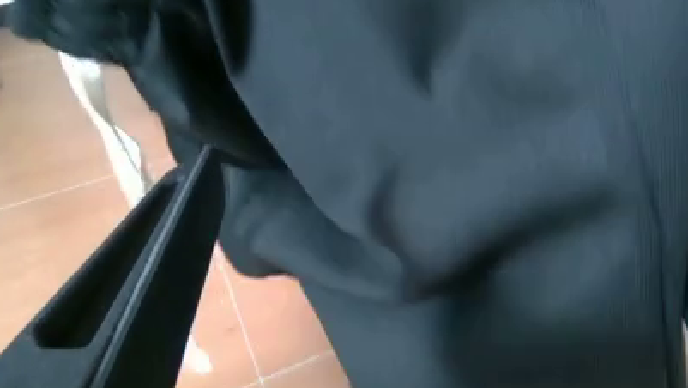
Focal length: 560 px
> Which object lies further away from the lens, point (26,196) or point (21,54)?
point (21,54)
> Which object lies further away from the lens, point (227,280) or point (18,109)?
point (18,109)
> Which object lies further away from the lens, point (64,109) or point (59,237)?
point (64,109)
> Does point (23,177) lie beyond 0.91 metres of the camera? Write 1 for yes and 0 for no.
1
